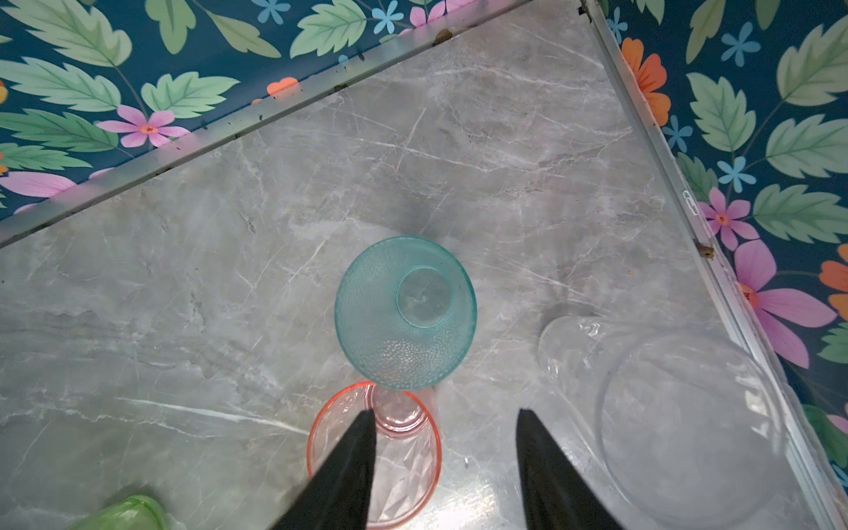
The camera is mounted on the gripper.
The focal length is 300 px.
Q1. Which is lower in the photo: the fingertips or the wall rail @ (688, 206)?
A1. the fingertips

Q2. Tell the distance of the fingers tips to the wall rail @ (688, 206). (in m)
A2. 0.368

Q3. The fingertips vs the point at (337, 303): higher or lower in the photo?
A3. lower

